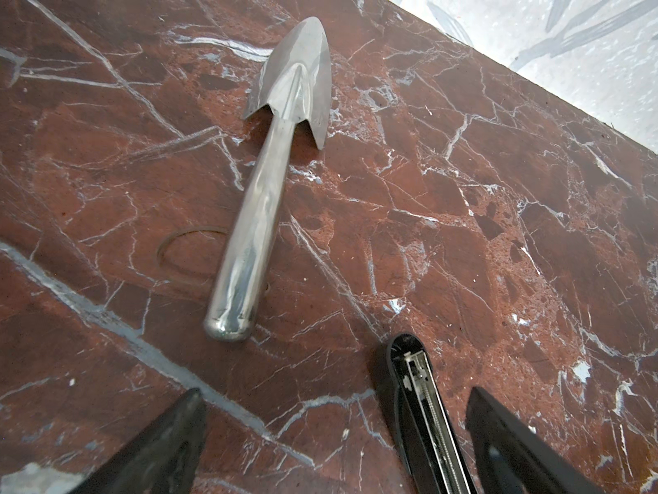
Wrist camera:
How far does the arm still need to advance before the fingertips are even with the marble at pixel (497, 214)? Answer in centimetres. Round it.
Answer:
19 centimetres
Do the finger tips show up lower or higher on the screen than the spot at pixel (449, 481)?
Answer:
higher
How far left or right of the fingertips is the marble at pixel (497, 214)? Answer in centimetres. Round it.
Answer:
right: 16 centimetres
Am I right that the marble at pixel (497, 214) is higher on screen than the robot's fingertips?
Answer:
yes
